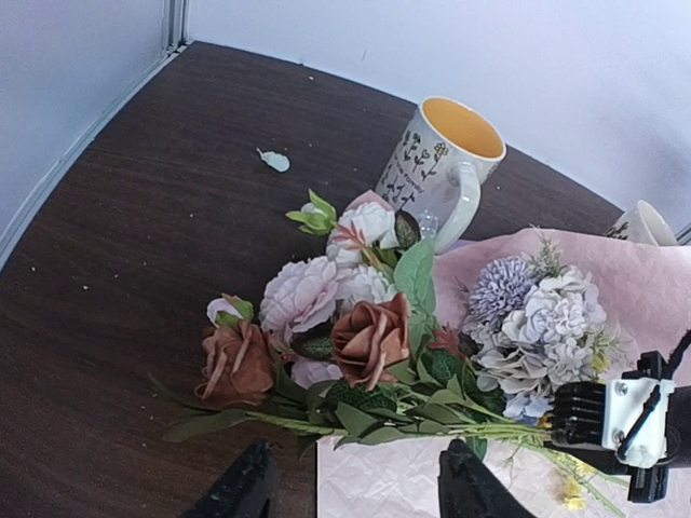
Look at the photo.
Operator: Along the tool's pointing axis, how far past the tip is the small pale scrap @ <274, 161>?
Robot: 30.3 centimeters
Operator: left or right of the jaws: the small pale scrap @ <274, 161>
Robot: left
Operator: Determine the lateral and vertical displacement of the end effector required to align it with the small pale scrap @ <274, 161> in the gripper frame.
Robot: left: 8.5 centimeters, up: 4.1 centimeters
